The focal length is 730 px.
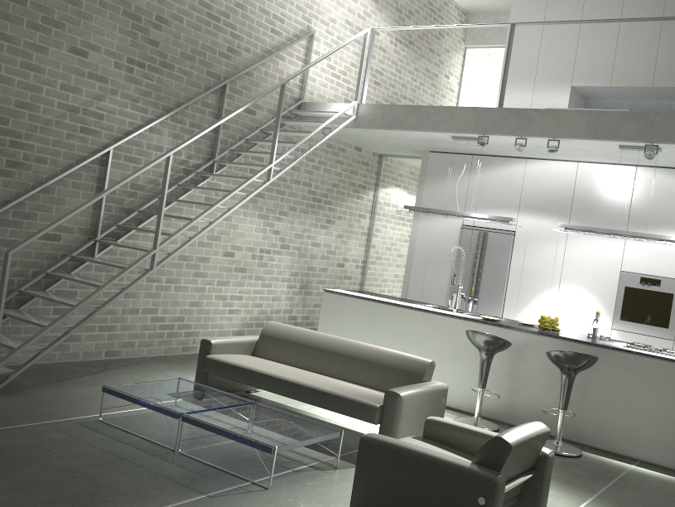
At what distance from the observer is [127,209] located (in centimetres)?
762

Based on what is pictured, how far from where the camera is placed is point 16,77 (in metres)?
6.44

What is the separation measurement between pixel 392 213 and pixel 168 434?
6.49 meters

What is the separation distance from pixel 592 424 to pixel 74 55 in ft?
19.6

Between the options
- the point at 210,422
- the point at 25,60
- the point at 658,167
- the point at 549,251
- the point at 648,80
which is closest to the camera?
the point at 210,422

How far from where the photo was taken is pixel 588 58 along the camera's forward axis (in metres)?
11.2

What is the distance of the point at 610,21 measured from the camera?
7479mm

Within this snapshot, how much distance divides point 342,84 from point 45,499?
758 cm

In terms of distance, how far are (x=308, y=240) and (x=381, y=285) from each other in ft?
5.41

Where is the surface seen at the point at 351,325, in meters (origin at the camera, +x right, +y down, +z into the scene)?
(0.16, 0.83, 8.50)

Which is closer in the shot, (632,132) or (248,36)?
(632,132)

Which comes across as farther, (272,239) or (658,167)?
(272,239)

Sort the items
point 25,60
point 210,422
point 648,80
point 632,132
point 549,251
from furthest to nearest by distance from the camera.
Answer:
point 648,80
point 549,251
point 632,132
point 25,60
point 210,422

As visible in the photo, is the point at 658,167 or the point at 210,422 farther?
the point at 658,167

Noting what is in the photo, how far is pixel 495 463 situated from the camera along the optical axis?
150 inches

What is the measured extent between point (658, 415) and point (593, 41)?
6.65 m

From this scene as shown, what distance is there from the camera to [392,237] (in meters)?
11.2

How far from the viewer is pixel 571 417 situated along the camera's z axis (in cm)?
703

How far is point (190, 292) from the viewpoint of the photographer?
8.50 meters

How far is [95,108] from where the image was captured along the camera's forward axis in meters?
7.14

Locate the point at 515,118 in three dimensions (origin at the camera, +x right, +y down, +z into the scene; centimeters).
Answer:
(195, -148, 796)

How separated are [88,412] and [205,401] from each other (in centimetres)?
96

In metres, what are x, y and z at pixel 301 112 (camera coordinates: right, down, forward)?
(-0.46, -1.79, 9.33)
